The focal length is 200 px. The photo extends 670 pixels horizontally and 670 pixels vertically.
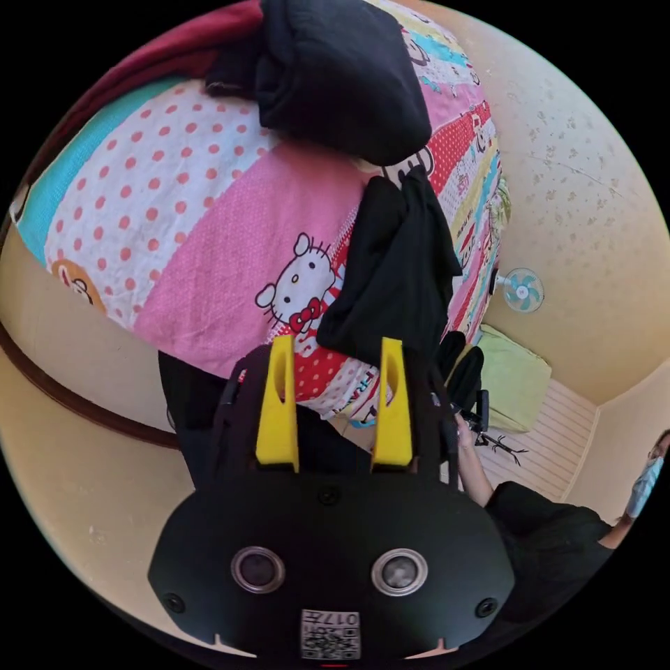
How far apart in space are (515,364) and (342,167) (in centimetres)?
289.7

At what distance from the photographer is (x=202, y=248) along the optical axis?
12.2cm

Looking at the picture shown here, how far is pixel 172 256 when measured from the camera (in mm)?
109

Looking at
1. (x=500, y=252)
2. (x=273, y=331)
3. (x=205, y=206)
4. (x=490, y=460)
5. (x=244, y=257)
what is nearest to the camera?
(x=205, y=206)

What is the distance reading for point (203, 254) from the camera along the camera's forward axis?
125 millimetres

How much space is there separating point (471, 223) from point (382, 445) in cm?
81.5

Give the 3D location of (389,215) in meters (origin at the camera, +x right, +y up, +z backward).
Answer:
(0.067, 0.165, -0.220)

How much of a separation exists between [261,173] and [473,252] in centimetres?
89.0

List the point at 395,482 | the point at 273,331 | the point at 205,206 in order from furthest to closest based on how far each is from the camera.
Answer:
1. the point at 273,331
2. the point at 205,206
3. the point at 395,482

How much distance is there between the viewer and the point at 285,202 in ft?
0.497

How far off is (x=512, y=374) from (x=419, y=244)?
2.703 metres

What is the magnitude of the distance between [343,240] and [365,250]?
29 millimetres

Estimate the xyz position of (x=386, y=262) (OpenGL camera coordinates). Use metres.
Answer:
(0.063, 0.103, -0.237)

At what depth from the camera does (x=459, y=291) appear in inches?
27.42

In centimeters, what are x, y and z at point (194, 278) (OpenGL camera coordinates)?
(-11.5, 5.1, -12.9)

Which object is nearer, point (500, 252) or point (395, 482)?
point (395, 482)

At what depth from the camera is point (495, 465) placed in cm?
176.1

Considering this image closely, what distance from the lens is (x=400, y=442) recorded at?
0.066m

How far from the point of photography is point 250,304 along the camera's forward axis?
171mm

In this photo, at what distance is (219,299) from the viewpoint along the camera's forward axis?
15.1 cm

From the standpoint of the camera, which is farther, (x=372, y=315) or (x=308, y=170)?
(x=372, y=315)

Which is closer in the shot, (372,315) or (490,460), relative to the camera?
(372,315)

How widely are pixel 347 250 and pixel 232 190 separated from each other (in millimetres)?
146
